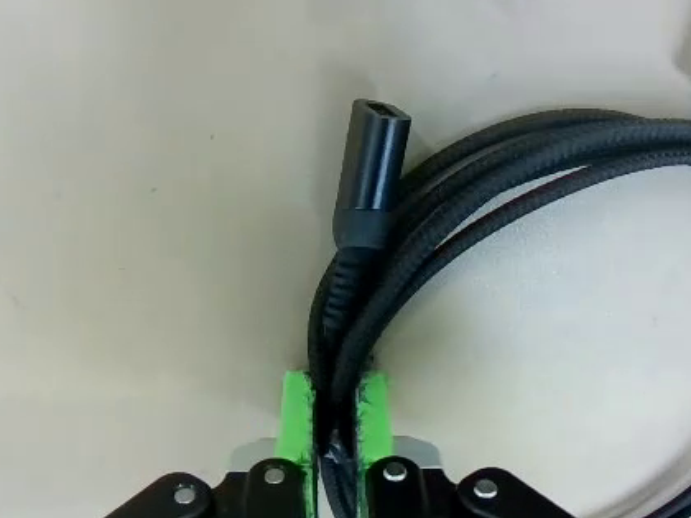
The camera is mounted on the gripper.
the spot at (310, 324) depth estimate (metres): 0.149
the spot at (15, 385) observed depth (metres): 0.163
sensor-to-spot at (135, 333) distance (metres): 0.156
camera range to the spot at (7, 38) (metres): 0.130
